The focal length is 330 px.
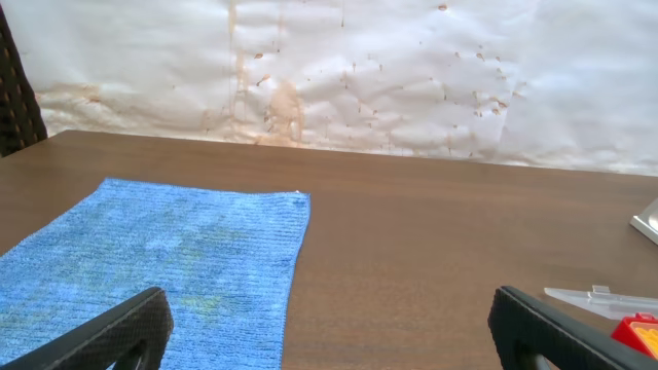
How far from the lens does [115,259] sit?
343 millimetres

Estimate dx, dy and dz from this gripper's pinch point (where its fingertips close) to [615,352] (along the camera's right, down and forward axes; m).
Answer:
(0.053, -0.006, -0.037)

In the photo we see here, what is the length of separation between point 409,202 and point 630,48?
1.459 feet

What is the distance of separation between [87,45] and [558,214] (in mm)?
805

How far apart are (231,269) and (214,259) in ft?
0.09

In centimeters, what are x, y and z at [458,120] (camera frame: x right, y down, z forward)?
(24.2, -11.8, 59.4)

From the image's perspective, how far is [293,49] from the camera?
0.56m

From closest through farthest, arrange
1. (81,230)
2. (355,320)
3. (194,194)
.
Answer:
1. (355,320)
2. (81,230)
3. (194,194)

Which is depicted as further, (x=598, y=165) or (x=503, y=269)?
(x=598, y=165)

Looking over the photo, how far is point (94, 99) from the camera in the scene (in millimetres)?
614

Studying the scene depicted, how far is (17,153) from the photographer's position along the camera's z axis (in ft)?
1.76

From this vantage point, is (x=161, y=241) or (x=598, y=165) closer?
(x=161, y=241)

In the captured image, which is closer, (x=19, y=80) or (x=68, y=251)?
(x=68, y=251)

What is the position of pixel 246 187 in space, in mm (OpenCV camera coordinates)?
(-112, 2, 490)

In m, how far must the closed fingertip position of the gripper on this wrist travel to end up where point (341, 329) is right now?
0.21

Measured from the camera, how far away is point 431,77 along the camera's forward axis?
1.851 ft

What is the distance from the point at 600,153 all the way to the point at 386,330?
58.7cm

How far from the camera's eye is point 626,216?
1.591 ft

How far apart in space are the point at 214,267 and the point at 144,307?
26.7 cm

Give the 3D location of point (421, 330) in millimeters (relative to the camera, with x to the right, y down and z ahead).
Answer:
(88, 128, 295)

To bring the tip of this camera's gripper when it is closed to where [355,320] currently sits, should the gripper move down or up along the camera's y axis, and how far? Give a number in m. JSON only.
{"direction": "down", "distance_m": 0.085}

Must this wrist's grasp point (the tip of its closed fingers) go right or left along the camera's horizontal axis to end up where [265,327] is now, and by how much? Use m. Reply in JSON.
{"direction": "left", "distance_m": 0.049}

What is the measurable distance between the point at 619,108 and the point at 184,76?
759 millimetres

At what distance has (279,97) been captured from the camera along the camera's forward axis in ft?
1.95

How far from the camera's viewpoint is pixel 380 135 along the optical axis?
2.018ft

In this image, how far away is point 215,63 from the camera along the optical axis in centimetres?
57.1

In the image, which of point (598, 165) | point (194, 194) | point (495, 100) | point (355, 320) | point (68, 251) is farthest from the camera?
point (598, 165)
